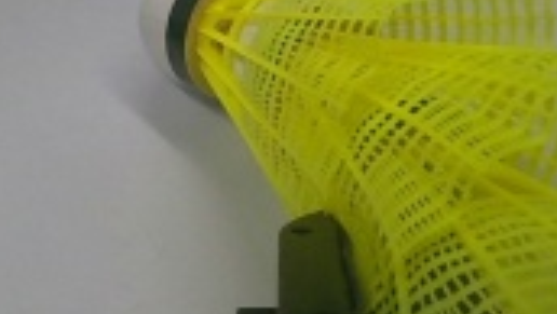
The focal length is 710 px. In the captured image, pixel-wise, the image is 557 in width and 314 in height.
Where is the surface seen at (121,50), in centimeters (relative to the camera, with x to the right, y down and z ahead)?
(-3.7, -2.5, 17.3)

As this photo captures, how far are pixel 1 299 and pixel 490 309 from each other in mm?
94

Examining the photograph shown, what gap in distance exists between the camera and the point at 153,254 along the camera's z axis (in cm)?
13.5

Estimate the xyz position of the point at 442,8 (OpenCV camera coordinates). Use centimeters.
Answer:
(3.1, -2.8, 13.7)

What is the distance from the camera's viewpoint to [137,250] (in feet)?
0.45

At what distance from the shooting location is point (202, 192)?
144 millimetres

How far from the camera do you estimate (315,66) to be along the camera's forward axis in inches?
4.42

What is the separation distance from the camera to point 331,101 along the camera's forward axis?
10.5 cm

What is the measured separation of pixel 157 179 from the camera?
0.15 metres

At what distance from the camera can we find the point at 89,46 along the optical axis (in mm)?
174

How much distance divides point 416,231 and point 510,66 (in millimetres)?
44

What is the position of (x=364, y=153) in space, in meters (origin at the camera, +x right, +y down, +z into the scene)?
(0.012, 0.000, 0.097)

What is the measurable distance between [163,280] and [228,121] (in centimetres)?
4.1

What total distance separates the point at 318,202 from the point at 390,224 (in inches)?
0.69

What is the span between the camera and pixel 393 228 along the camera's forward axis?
88 mm

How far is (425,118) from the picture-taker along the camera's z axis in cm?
10.0

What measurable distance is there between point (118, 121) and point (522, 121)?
0.292ft

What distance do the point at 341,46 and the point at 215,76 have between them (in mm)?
27
